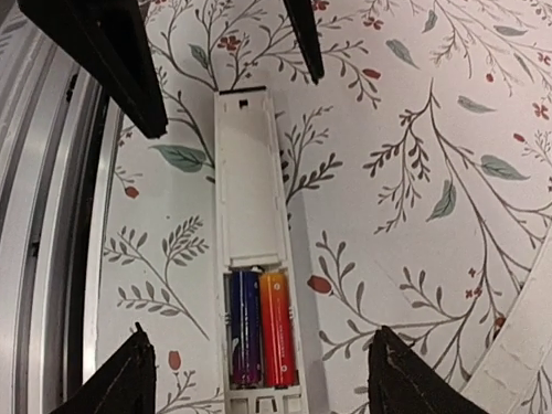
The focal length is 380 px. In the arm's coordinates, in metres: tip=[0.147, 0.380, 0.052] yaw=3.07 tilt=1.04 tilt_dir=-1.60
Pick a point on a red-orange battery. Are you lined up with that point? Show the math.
Red-orange battery: pixel (279, 353)
Going straight down, the gripper lands at: (267, 355)
Offset right in the picture ~ 0.004 m
Offset up in the picture ~ 0.000 m
Picture right, in the arm's axes = (cos(yaw), sin(yaw)) = (cos(3.07), sin(3.07)) = (-0.997, 0.072)
Picture up, in the arm's axes = (-sin(yaw), cos(yaw)) = (-0.072, -0.997)
Move = offset right * picture right + offset up * picture up = 0.004 * (-0.997, 0.072) + 0.000 * (-0.072, -0.997) = (-0.004, 0.000) m
New position = tip + move = (0.147, 0.380) + (-0.004, 0.000) = (0.143, 0.380) m
Distance to move = sqrt((-0.004)**2 + 0.000**2) = 0.004 m
Lined up (within 0.02 m)? 0.004 < 0.02, so yes
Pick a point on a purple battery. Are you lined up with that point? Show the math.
Purple battery: pixel (245, 307)
Going straight down, the gripper lands at: (267, 355)
Offset right in the picture ~ -0.007 m
Offset up in the picture ~ 0.018 m
Picture right, in the arm's axes = (cos(yaw), sin(yaw)) = (cos(3.07), sin(3.07)) = (-0.997, 0.072)
Picture up, in the arm's axes = (-sin(yaw), cos(yaw)) = (-0.072, -0.997)
Move = offset right * picture right + offset up * picture up = -0.007 * (-0.997, 0.072) + 0.018 * (-0.072, -0.997) = (0.006, -0.018) m
New position = tip + move = (0.147, 0.380) + (0.006, -0.018) = (0.153, 0.362) m
Distance to move = sqrt(0.006**2 + (-0.018)**2) = 0.019 m
Lined up (within 0.02 m)? 0.019 < 0.02, so yes
